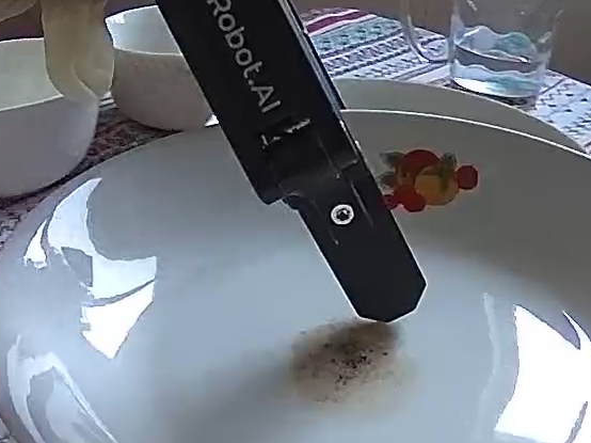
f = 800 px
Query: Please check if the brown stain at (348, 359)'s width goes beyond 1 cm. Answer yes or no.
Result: Yes
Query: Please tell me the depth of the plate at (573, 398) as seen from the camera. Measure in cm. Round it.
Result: 17 cm
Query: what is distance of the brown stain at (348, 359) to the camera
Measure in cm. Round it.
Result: 17 cm
